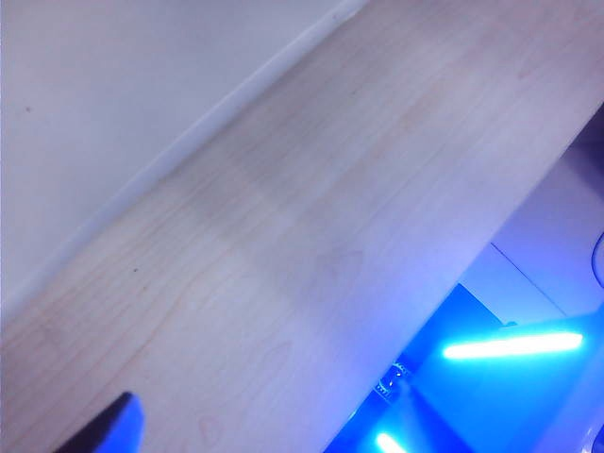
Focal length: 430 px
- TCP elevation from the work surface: 142 mm
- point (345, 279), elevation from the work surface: 0 mm
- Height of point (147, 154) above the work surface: 57 mm
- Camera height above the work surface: 243 mm
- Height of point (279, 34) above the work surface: 58 mm
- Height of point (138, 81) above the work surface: 57 mm
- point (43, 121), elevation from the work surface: 57 mm
